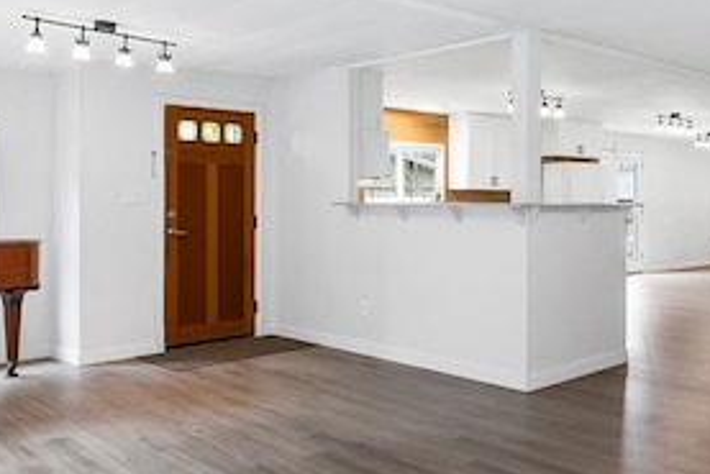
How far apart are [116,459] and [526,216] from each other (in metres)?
2.68

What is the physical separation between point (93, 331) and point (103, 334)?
8cm

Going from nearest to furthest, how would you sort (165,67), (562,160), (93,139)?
1. (165,67)
2. (93,139)
3. (562,160)

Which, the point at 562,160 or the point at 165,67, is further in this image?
the point at 562,160

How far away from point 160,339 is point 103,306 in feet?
1.82

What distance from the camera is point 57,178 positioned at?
670 centimetres

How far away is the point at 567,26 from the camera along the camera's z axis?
4748 mm

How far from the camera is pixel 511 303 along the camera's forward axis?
5.04 meters

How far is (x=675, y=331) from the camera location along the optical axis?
687cm

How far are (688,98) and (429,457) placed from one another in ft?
19.0

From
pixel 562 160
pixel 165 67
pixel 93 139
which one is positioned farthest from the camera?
pixel 562 160

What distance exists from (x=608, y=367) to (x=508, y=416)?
1.48 m

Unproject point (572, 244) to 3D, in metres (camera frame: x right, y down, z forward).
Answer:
(1.54, 0.05, 5.23)

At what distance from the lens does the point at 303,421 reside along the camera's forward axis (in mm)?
4481

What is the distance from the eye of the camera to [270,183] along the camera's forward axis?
734cm

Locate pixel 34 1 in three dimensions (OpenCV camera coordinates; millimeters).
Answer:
(-1676, -1277, 4439)

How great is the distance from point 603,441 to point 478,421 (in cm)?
75

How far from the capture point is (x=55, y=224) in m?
6.74

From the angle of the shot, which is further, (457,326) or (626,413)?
(457,326)

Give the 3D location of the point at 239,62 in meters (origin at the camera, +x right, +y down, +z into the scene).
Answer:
(-0.87, -1.40, 6.36)

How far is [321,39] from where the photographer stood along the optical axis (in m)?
5.34

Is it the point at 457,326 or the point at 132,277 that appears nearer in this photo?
the point at 457,326

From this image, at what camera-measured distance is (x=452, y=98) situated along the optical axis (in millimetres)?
8477
